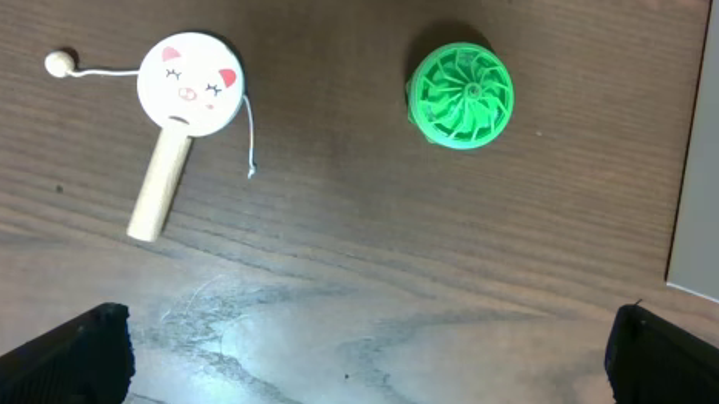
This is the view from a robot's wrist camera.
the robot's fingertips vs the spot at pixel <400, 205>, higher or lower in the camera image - lower
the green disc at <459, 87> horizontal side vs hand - right
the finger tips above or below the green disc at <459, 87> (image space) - below
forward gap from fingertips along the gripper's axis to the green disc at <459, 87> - 16 cm
